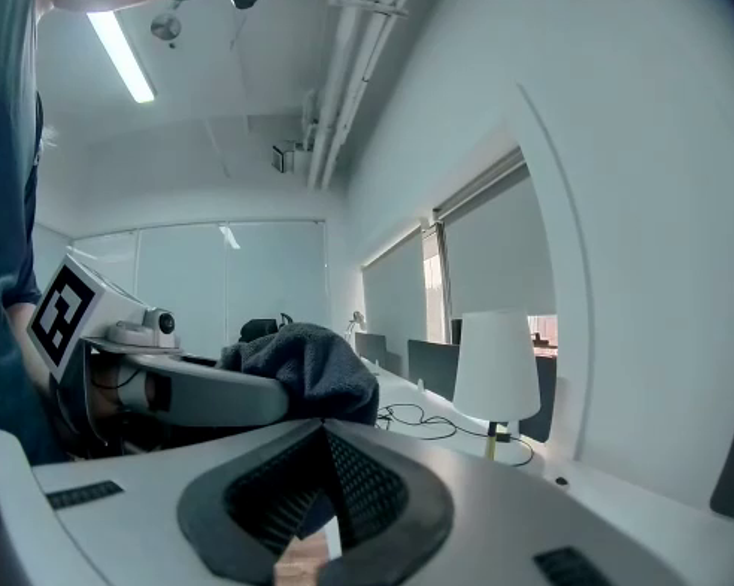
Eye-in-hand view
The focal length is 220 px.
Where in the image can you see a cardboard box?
No cardboard box in this image
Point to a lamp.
(504, 364)
